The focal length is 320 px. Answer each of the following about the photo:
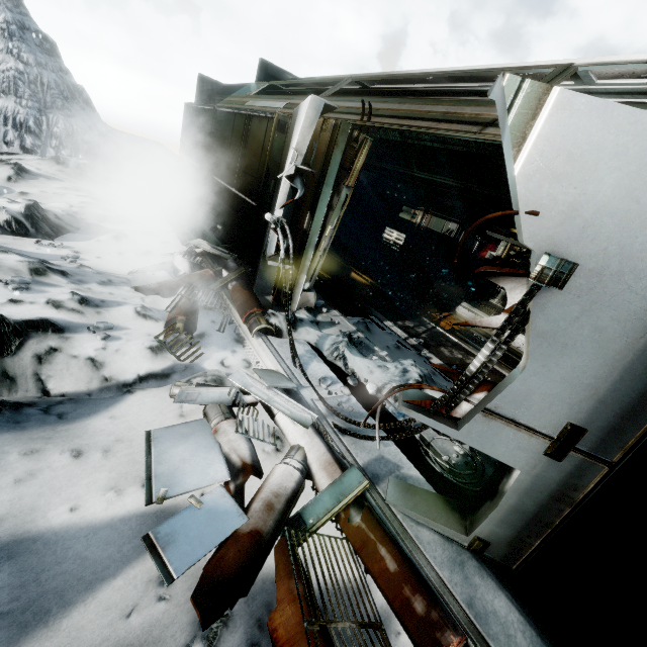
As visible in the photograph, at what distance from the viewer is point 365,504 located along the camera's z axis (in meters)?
2.41

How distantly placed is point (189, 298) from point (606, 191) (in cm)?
436

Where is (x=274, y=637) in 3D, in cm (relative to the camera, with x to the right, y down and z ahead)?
(-26, 164, 170)

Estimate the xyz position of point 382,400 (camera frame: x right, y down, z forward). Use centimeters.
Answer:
(42, 56, 232)

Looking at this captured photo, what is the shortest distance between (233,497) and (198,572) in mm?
445

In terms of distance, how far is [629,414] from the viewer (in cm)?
176

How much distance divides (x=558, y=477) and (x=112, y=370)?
3.88m

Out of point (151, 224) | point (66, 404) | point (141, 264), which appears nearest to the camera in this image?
point (66, 404)

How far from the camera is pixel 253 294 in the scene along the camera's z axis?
15.8ft

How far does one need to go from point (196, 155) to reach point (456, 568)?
10351 millimetres

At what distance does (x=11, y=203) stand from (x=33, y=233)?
833 millimetres

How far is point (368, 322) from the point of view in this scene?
6816 mm

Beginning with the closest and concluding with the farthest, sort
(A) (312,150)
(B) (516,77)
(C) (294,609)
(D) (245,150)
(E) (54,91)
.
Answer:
(B) (516,77), (C) (294,609), (A) (312,150), (D) (245,150), (E) (54,91)

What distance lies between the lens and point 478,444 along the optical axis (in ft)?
6.81

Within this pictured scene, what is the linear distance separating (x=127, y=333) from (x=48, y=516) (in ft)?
6.63

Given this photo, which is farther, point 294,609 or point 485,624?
point 485,624

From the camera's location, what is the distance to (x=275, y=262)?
13.7 feet

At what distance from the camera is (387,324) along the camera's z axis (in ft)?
23.5

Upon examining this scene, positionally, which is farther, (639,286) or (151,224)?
(151,224)

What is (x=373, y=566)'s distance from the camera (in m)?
2.11

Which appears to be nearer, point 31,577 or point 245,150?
point 31,577

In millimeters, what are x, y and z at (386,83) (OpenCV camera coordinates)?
(1332, -5062, 6820)

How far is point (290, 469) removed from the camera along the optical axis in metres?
2.52
